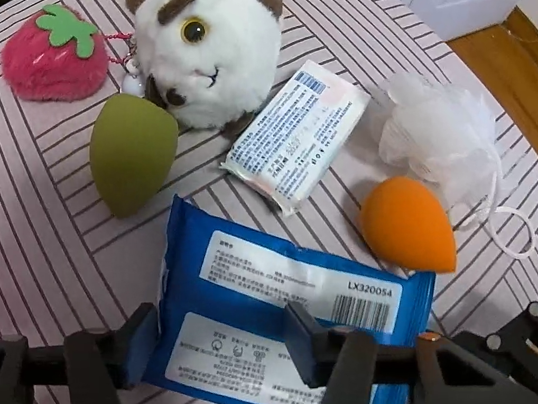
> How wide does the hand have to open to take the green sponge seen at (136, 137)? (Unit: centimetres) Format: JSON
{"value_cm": 3.8}
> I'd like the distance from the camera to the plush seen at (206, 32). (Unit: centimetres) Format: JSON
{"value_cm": 14.2}
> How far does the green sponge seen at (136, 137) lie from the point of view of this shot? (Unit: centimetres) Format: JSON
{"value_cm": 16.4}
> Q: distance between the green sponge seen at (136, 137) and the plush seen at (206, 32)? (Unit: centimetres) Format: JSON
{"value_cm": 5.3}
